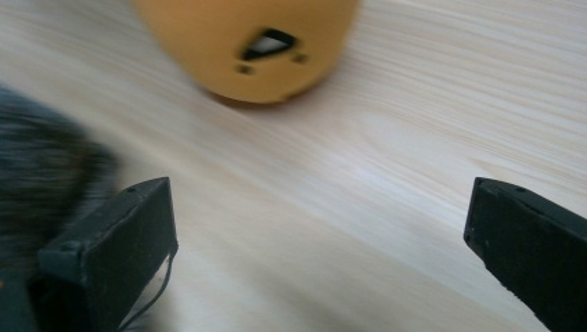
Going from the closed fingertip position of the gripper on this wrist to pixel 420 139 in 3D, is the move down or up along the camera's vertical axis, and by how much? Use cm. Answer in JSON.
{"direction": "up", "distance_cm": 2.1}

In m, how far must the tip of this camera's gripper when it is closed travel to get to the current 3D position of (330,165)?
0.051

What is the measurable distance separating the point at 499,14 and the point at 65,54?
315mm

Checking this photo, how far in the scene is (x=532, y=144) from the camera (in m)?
0.160

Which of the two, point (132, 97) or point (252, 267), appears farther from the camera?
point (132, 97)

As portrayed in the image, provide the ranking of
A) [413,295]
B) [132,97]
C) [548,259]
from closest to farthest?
1. [548,259]
2. [413,295]
3. [132,97]

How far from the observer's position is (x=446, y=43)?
20.0cm

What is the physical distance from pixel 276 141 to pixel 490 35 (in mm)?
164

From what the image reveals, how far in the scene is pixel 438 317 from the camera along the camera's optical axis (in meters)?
0.124

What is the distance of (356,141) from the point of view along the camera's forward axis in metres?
0.168

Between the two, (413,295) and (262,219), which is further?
(262,219)

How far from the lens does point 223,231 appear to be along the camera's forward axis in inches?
5.80

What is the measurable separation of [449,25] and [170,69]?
0.195 metres

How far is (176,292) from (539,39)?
0.863 ft

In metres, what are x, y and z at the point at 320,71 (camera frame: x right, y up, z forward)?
(0.015, 0.052, 0.166)

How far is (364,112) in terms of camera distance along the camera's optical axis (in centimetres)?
17.7

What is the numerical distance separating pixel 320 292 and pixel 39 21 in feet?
0.982

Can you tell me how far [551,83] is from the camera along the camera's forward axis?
0.585 ft

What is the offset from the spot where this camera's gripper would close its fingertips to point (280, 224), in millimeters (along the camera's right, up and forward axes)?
(-15, -22, 35)

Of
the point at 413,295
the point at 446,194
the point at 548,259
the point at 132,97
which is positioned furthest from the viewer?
the point at 132,97

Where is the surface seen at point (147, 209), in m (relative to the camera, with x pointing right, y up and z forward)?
(-0.034, -0.010, 0.070)

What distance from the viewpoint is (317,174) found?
0.160 metres

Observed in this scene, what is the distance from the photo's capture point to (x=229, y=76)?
0.507 feet

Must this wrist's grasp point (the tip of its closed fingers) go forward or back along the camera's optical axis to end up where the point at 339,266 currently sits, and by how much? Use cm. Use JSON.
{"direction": "forward", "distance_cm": 2.4}

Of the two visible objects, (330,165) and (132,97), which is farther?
(132,97)

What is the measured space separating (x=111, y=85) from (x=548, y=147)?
0.266 metres

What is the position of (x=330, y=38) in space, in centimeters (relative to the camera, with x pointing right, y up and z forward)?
(1.9, 6.4, 15.1)
